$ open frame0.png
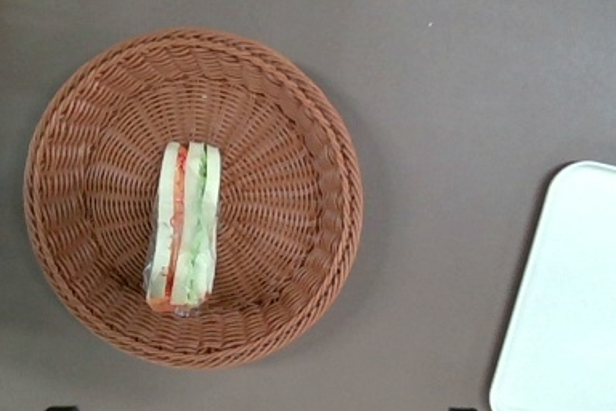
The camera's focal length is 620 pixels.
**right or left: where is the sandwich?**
left

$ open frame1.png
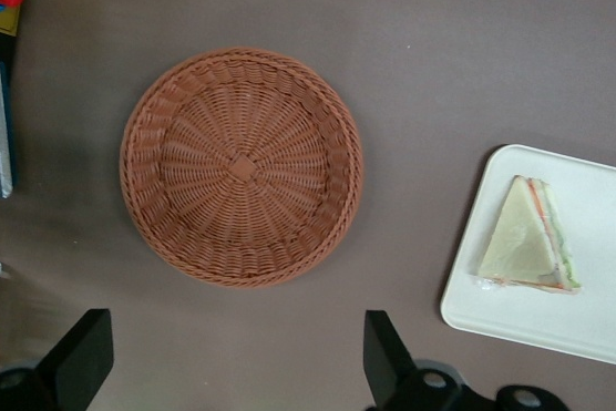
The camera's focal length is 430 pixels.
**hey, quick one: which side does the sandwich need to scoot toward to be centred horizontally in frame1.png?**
left

